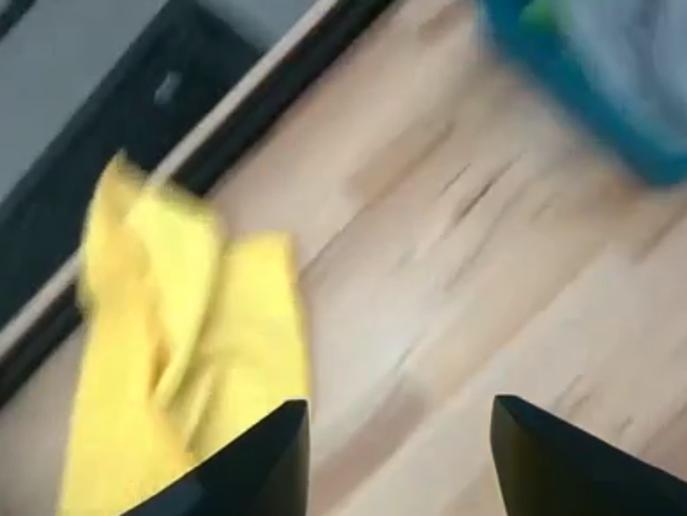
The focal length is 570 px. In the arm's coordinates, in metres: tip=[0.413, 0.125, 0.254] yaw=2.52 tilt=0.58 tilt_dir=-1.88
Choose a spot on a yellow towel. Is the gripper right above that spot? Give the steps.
Yellow towel: pixel (189, 354)
Spot straight below the gripper: (442, 434)
Offset right in the picture ~ -0.163 m
Offset up in the picture ~ 0.052 m
Picture right, in the arm's axes = (cos(yaw), sin(yaw)) = (cos(2.52), sin(2.52)) = (-0.813, 0.582)
Picture up, in the arm's axes = (-sin(yaw), cos(yaw)) = (-0.582, -0.813)
Move = offset right * picture right + offset up * picture up = -0.163 * (-0.813, 0.582) + 0.052 * (-0.582, -0.813) = (0.102, -0.137) m
Goal = tip + move = (0.413, 0.125) + (0.102, -0.137) = (0.515, -0.012) m
Length of the move = sqrt(0.102**2 + (-0.137)**2) = 0.171 m
Lined up (within 0.02 m)? 0.171 >= 0.02, so no
